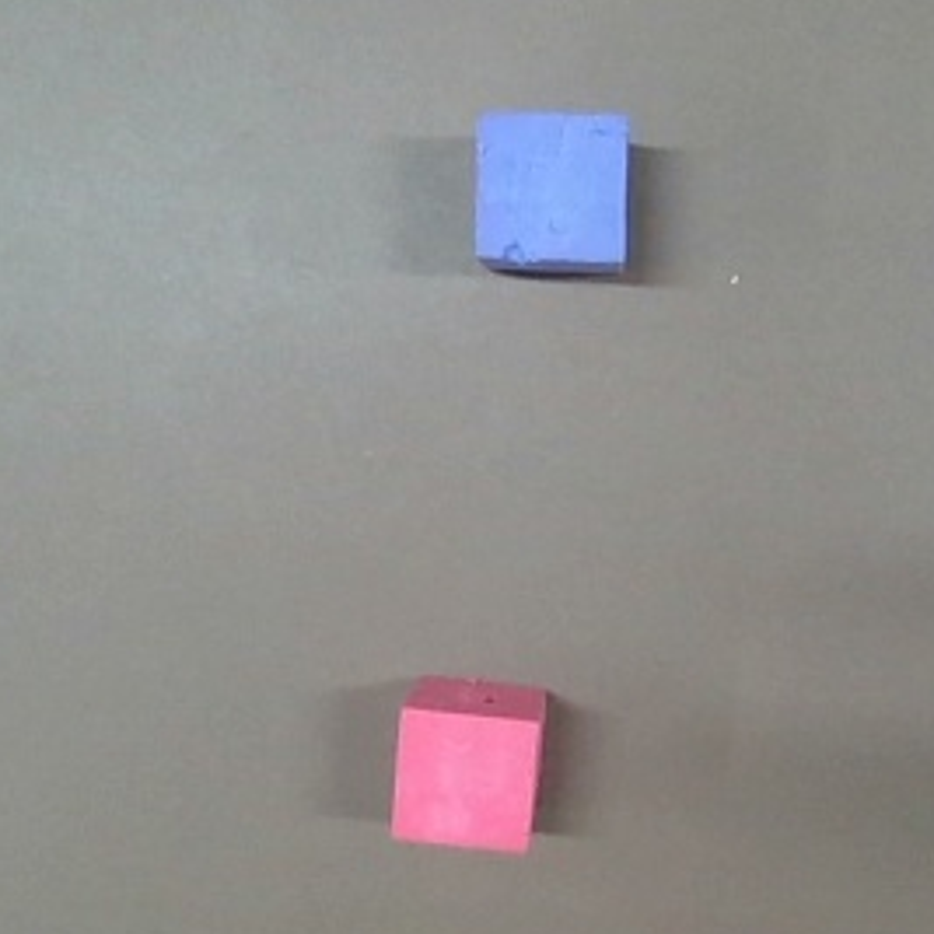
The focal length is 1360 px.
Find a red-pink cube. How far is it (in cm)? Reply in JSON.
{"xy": [470, 746], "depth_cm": 58.0}
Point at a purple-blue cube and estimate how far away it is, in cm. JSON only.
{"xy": [554, 166], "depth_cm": 54.8}
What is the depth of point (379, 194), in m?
0.608
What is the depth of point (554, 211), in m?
0.549
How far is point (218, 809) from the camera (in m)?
0.647
